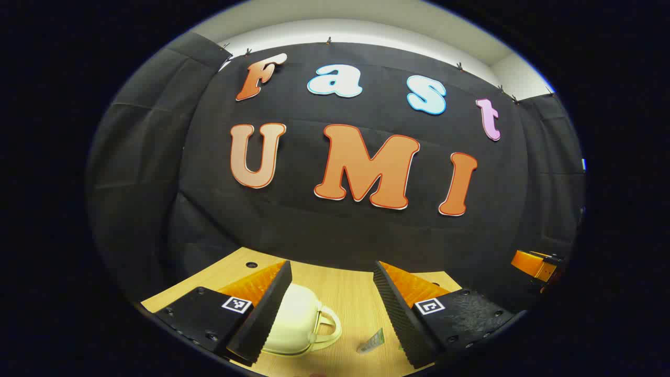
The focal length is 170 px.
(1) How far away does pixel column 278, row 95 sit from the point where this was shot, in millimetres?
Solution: 585 mm.
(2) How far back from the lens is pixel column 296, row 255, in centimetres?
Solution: 79.7 cm.
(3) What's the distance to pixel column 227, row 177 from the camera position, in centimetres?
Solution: 71.6 cm.
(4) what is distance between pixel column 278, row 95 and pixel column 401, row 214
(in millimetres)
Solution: 781 mm.
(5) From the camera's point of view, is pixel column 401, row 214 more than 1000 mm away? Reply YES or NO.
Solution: NO.
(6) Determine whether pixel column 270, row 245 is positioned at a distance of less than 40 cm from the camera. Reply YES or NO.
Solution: NO.
